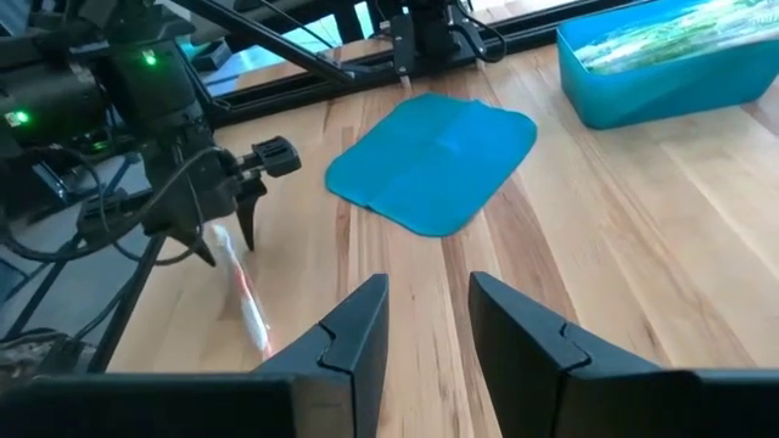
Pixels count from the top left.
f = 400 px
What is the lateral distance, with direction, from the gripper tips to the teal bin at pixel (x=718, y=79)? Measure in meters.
0.287 m right.
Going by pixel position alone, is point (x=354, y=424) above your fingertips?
No.
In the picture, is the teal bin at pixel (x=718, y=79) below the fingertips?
No.
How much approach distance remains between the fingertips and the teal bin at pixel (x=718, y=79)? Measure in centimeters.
Around 29.1 cm.
